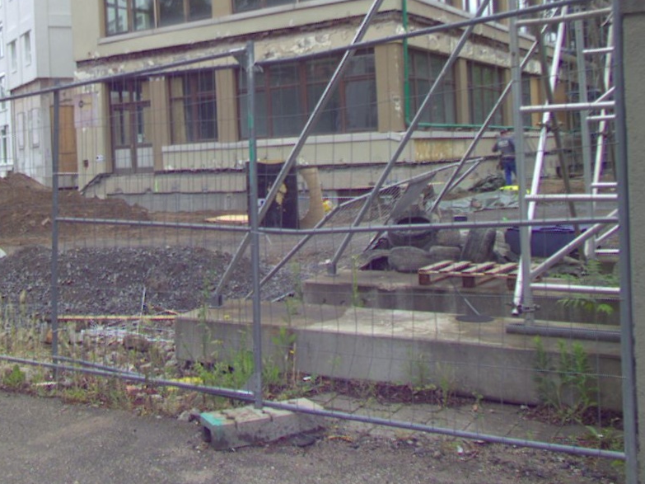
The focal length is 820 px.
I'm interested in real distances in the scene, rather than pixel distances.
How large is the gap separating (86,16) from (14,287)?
23463 millimetres

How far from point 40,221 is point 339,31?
11672 millimetres

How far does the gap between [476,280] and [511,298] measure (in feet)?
1.02

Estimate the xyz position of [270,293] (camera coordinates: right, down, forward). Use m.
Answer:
(-0.59, 0.55, 9.34)

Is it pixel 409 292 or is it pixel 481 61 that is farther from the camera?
pixel 481 61

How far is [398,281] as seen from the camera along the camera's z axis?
790 centimetres

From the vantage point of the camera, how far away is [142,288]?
8.61 meters

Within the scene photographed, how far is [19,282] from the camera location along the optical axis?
30.5 feet

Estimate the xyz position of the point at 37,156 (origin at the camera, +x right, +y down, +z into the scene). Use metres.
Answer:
(-15.37, -4.41, 42.74)

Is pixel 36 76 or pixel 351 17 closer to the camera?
pixel 351 17

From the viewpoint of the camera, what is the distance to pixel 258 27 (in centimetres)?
2700

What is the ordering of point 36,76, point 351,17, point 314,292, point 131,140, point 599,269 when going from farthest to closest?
point 36,76 > point 131,140 > point 351,17 > point 314,292 > point 599,269

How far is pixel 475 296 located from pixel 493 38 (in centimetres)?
2868

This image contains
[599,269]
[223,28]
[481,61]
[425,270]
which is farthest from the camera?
[481,61]

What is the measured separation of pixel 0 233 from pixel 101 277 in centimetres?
1058

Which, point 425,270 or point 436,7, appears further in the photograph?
point 436,7

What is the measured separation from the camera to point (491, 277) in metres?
7.43

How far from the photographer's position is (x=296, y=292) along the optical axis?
8753mm

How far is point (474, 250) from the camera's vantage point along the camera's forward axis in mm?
8575

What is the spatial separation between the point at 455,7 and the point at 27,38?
24.2m

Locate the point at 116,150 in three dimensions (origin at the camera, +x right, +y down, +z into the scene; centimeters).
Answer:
(-782, -333, 3067)

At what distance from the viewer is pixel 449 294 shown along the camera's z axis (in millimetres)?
7080

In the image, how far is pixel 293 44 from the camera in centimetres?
2656
